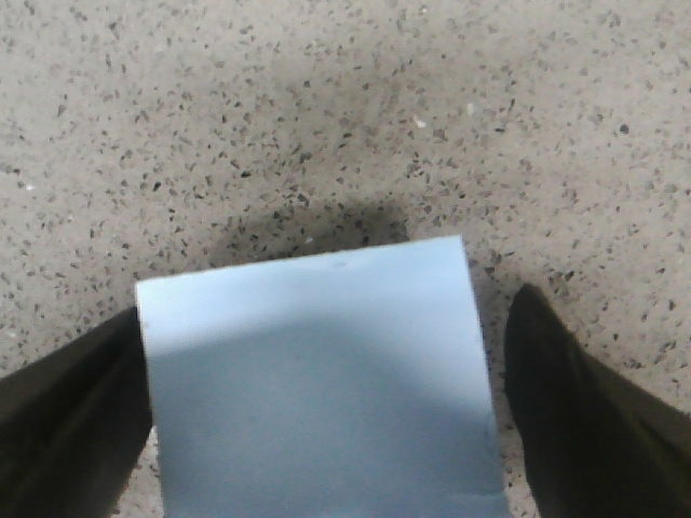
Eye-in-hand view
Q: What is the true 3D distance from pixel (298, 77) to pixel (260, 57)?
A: 1.3 cm
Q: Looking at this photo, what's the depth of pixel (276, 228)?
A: 15.4 cm
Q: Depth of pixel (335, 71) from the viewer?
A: 15.8 cm
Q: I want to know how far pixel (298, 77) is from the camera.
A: 15.8 cm
